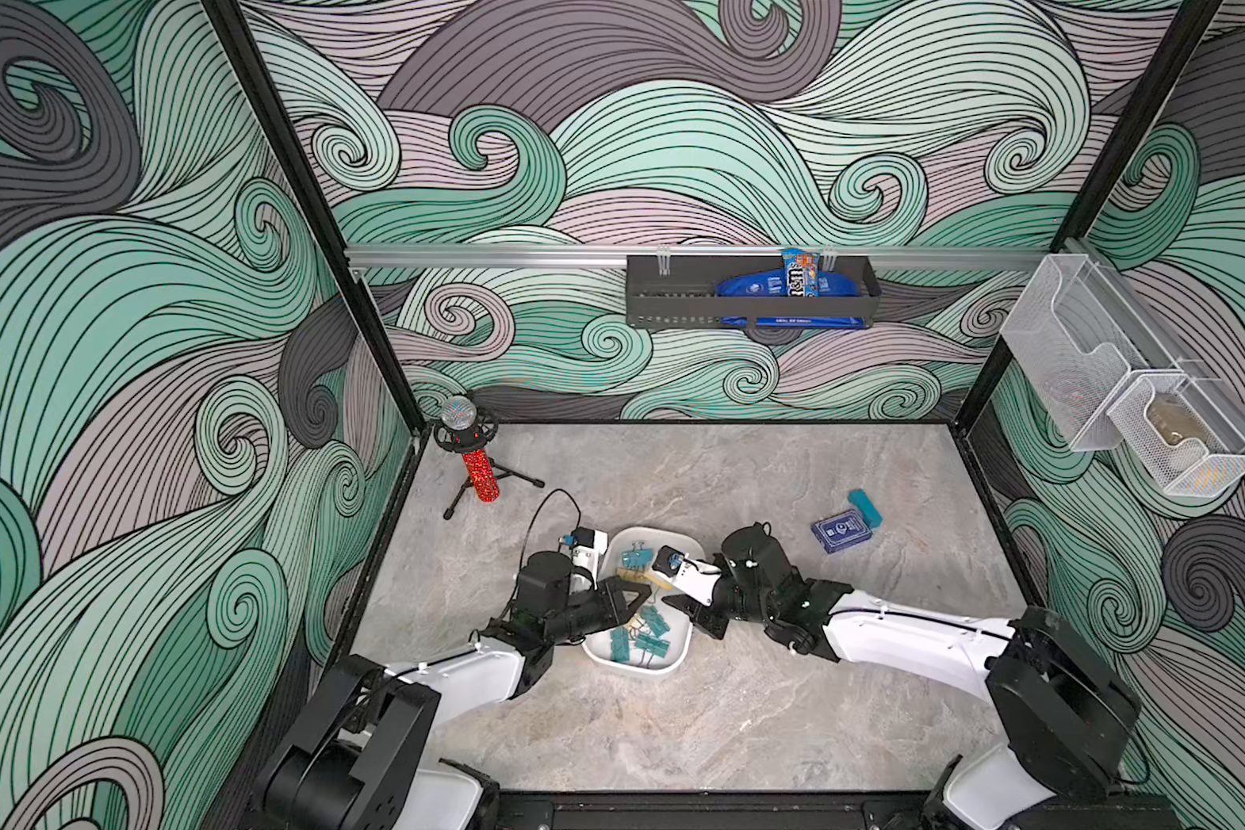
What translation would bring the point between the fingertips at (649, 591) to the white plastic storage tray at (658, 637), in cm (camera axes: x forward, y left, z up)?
5.2, -1.3, -8.4
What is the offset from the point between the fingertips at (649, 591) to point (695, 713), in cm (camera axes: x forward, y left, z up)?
-1.6, -6.7, -17.6
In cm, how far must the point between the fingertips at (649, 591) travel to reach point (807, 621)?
30.1
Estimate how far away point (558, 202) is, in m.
0.922
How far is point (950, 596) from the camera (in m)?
0.977
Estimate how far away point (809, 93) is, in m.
0.809
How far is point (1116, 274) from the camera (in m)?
0.851
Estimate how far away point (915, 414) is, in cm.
127.1
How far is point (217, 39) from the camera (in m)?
0.728
